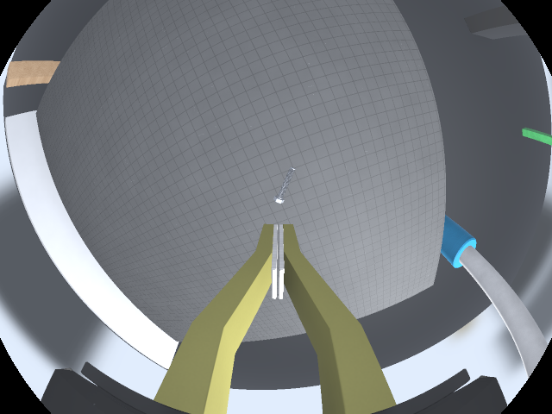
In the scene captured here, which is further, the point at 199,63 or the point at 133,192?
the point at 133,192

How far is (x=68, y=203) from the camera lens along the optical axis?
28.3 centimetres

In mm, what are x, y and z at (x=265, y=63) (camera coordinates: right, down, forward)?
(-13, -179, 190)

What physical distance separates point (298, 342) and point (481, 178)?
2.320 m

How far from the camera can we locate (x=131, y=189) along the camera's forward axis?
264mm

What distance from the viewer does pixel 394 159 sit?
0.233 metres

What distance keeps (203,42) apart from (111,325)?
2.215ft

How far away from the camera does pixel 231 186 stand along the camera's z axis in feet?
0.851

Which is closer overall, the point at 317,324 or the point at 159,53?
the point at 317,324

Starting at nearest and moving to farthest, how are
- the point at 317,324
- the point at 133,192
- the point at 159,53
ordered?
the point at 317,324
the point at 159,53
the point at 133,192

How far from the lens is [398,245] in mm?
295

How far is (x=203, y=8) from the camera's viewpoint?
0.146 metres

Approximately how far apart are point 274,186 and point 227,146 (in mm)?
84

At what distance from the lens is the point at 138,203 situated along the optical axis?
0.275 metres

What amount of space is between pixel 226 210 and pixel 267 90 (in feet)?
0.583

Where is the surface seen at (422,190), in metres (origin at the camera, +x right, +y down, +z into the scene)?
(0.243, -0.028, 0.250)

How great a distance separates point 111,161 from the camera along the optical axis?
0.797 ft
